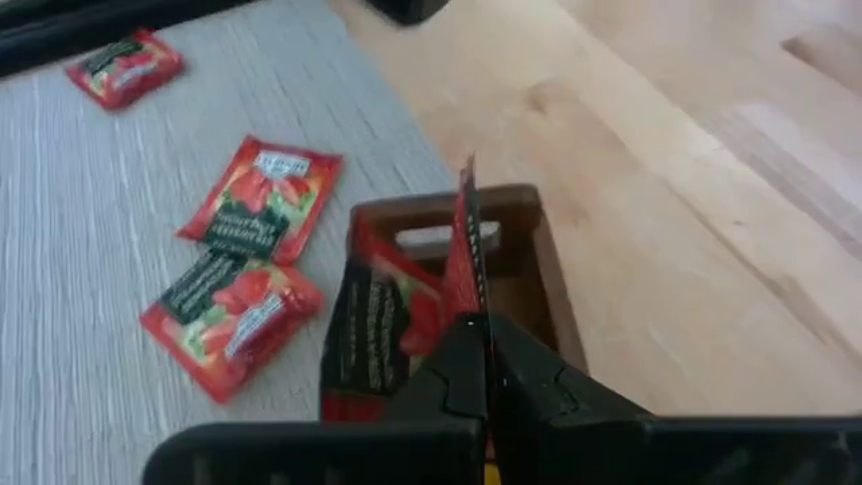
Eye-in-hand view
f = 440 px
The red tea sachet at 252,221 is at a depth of 9 inches.
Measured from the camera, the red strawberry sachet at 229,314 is 8 inches away.
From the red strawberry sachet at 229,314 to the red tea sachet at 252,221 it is 2 inches.
